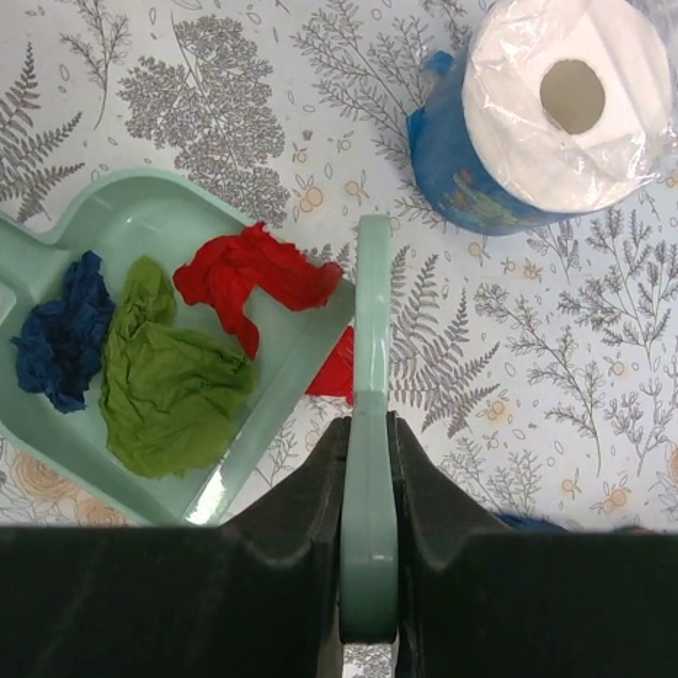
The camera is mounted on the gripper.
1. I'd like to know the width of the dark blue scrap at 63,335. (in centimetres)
I'd say 3.3 centimetres.
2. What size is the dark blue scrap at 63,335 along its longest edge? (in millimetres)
close to 68 millimetres
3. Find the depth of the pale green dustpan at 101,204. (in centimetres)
It's about 25.1 centimetres away.
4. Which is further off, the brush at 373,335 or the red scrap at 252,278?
That's the red scrap.
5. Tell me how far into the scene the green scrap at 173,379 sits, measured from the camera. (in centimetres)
Close to 25.1 centimetres.
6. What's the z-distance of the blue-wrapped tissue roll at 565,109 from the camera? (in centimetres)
Around 27.0 centimetres.
